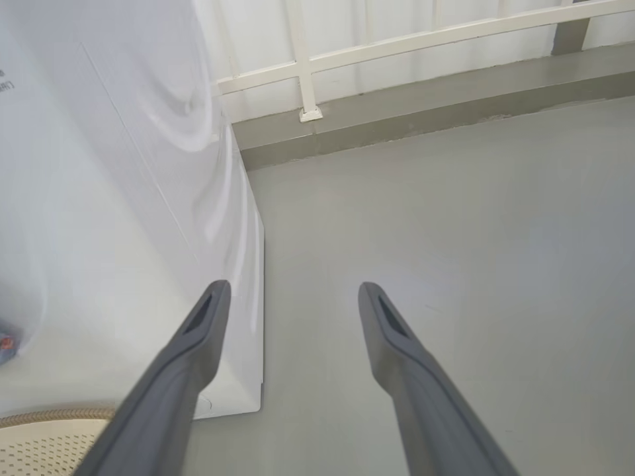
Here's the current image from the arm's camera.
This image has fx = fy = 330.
nearer the camera, pixel [177, 293] or the white railing near [311, 60] = pixel [177, 293]
depth of pixel [314, 422] (m) = 0.424
camera-to-pixel [438, 83] distance (m) = 1.068
pixel [24, 437] depth estimate (m) = 0.328
pixel [50, 452] z-depth (m) = 0.346
sensor-to-pixel [211, 422] distance (m) = 0.438
range pixel [438, 83] to the white railing near [311, 60] (m) = 0.442
camera range to pixel [601, 142] (m) = 0.818
